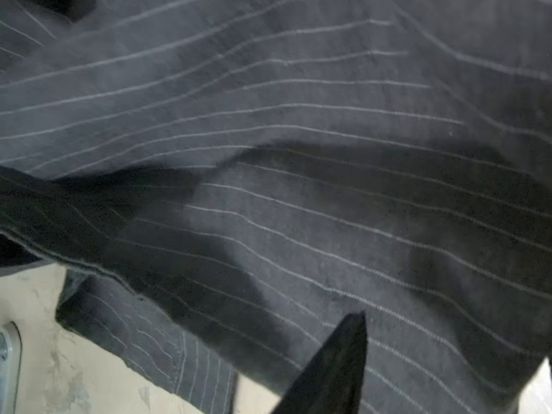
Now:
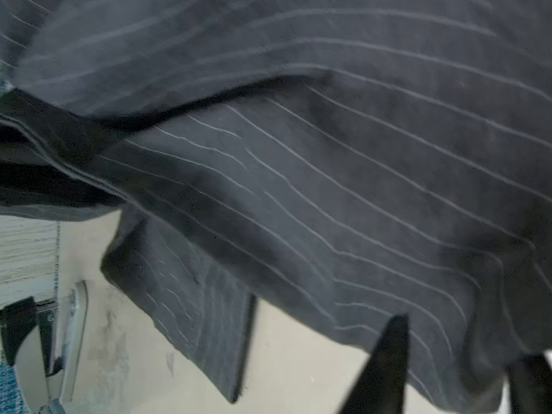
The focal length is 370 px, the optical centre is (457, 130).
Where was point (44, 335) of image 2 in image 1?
out of view
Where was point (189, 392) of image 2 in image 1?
out of view
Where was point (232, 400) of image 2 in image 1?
out of view
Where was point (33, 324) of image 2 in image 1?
out of view
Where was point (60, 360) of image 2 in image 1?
out of view
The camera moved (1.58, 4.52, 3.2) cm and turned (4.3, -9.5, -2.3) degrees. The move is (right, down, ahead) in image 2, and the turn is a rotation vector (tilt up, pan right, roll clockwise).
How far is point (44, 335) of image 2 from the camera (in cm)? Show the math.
Same point in image 1: out of view, so can't triangulate
Depth ≈ 40.5 cm
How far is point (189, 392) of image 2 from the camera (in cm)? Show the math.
Same point in image 1: out of view, so can't triangulate
Depth ≈ 26.9 cm
